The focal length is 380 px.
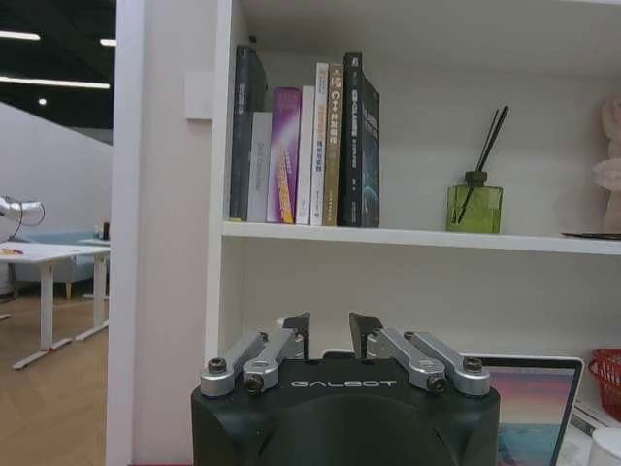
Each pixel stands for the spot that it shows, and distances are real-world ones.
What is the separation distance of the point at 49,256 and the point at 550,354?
3.050 metres

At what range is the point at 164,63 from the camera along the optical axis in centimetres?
72.6

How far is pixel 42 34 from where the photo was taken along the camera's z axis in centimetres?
465.0

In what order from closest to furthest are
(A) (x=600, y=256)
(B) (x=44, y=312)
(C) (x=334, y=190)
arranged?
(C) (x=334, y=190) → (A) (x=600, y=256) → (B) (x=44, y=312)

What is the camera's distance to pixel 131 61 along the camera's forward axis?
2.360ft

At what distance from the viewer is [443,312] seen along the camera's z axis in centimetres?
77.3

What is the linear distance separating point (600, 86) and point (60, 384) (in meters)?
2.876

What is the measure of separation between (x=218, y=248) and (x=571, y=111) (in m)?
0.739

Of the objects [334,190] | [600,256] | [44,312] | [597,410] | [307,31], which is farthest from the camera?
[44,312]

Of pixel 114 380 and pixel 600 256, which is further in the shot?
pixel 600 256

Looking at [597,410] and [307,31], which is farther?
[597,410]

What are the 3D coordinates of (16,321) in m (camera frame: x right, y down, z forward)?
(-2.674, 0.754, 3.440)

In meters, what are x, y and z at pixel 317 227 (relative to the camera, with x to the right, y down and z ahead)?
(0.008, -0.015, 0.518)

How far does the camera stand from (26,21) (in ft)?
16.386

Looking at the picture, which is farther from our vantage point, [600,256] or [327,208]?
[600,256]

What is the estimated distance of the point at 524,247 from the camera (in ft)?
1.687

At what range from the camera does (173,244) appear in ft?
2.457

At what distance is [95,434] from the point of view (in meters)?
1.844

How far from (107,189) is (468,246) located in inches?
249.72

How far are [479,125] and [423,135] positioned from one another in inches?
4.52

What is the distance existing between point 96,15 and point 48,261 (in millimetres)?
4386

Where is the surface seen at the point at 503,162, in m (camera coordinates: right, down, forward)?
(0.382, -0.151, 0.760)

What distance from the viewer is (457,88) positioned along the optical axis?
74.2cm
